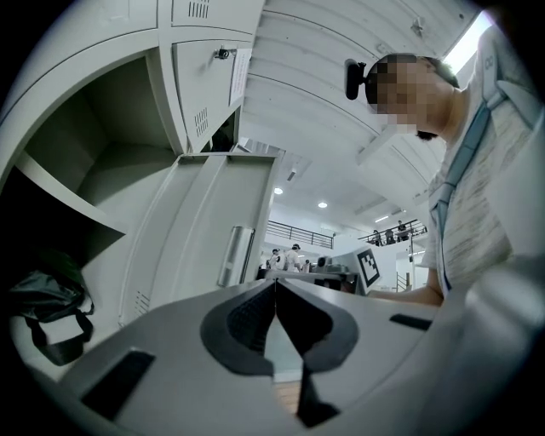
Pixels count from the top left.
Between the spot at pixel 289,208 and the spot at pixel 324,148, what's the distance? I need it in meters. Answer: 5.16 meters.
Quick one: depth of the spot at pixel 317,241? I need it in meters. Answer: 6.62 meters.
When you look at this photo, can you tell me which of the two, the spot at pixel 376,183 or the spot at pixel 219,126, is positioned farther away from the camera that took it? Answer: The spot at pixel 376,183.
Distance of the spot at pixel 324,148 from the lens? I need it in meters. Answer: 1.56 meters.
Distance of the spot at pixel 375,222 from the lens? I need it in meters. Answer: 6.08 meters.
